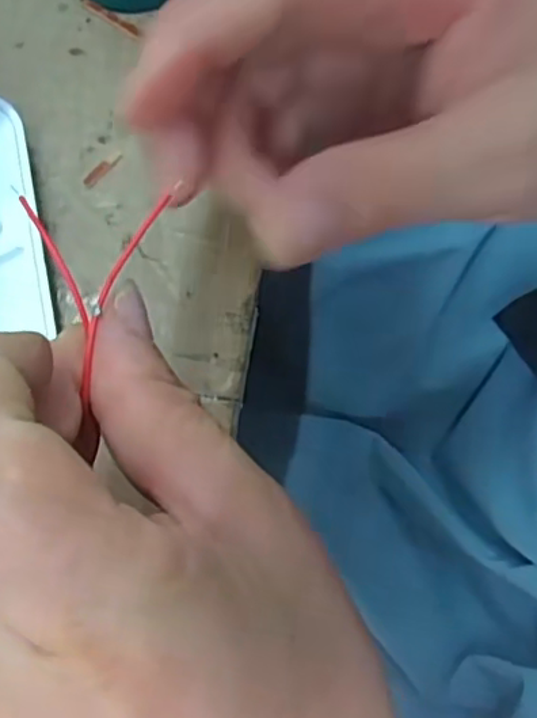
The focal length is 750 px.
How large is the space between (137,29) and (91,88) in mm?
26

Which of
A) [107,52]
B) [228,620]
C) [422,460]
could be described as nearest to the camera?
[228,620]

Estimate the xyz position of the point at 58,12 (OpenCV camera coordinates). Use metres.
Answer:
(-0.070, -0.113, 0.243)

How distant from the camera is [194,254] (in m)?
0.229

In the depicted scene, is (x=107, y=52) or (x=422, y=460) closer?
(x=107, y=52)

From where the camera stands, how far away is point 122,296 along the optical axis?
151 millimetres

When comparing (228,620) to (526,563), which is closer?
(228,620)

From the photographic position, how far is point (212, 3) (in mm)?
140

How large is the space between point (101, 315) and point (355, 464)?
0.317 meters

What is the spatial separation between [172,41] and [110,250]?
9.5 cm

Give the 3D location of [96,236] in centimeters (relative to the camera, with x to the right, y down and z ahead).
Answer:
(-5.4, -3.7, 22.7)

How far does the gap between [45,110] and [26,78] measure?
0.013 metres

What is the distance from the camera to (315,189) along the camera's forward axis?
0.153m

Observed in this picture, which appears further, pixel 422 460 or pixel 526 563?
pixel 422 460

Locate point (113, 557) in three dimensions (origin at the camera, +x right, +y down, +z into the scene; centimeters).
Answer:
(-2.1, 2.6, 9.6)

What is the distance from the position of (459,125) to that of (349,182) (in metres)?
0.025

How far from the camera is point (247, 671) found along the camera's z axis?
10.5cm

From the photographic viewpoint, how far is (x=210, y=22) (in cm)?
14.2

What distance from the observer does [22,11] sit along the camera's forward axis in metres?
0.242

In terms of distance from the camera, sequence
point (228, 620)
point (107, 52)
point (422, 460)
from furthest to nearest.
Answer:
point (422, 460) → point (107, 52) → point (228, 620)

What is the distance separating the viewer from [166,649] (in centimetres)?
9.5

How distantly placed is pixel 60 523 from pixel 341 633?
58mm

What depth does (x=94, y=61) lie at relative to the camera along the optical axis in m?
0.242
